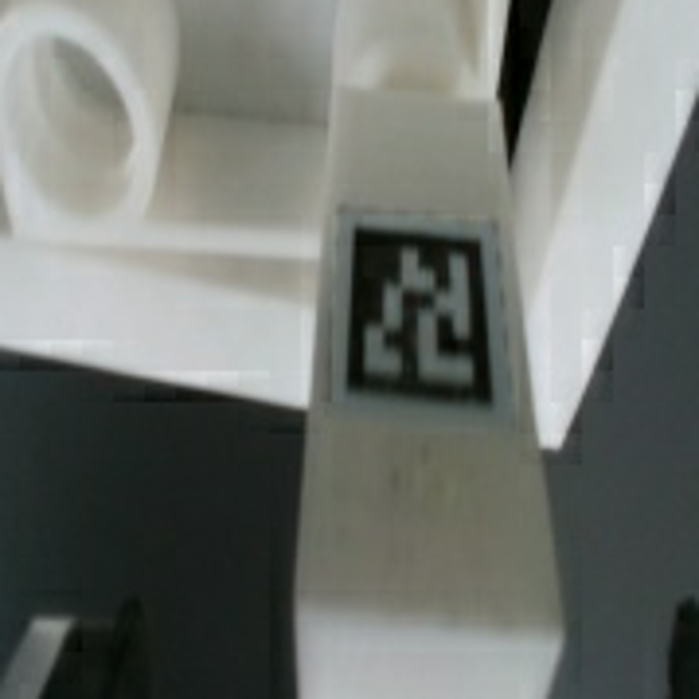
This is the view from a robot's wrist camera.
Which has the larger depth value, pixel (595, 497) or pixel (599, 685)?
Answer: pixel (599, 685)
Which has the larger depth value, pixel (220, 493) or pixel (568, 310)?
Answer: pixel (220, 493)
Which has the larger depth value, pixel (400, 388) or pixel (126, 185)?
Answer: pixel (126, 185)
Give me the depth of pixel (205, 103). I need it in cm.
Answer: 15.5 centimeters
